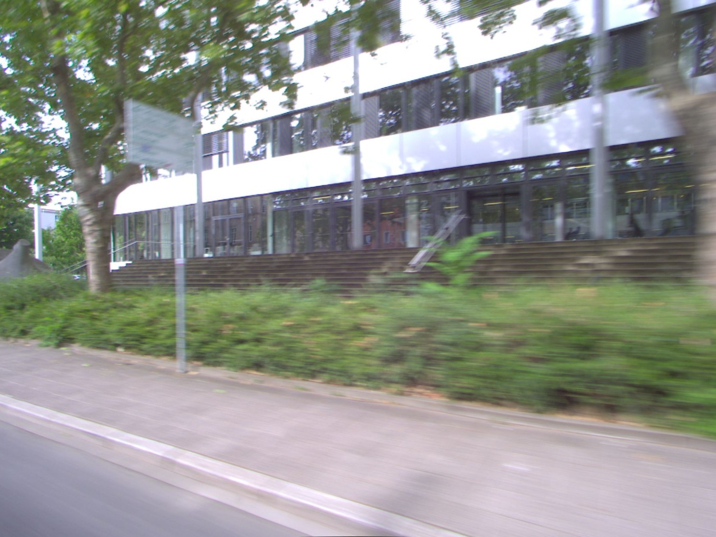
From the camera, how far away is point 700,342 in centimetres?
344

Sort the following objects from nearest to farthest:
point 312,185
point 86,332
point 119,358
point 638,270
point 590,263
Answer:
point 119,358
point 86,332
point 638,270
point 590,263
point 312,185

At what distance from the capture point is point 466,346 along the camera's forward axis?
4.53 meters

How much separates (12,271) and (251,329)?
36.0 ft

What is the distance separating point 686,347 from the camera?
3.47 metres

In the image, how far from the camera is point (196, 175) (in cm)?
641

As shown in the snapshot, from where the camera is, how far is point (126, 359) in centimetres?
718

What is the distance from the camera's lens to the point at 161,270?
63.0ft

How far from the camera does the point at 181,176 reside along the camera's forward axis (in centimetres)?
622

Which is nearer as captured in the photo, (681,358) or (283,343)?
(681,358)

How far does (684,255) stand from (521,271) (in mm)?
3475

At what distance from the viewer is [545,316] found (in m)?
4.27

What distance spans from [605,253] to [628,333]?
815cm

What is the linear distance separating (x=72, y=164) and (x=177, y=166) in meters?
4.28

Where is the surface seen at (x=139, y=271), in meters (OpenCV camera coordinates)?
(-10.05, 0.12, 20.09)

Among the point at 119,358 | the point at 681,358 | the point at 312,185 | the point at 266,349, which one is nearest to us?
the point at 681,358

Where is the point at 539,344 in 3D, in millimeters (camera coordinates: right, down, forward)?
(1616, 652, 3908)

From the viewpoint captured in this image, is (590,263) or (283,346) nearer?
(283,346)

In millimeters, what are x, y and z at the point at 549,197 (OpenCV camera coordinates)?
(11655, -4142, 26923)

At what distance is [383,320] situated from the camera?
559cm

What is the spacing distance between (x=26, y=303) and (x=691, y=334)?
11.7 m

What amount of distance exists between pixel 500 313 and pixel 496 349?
0.47 meters
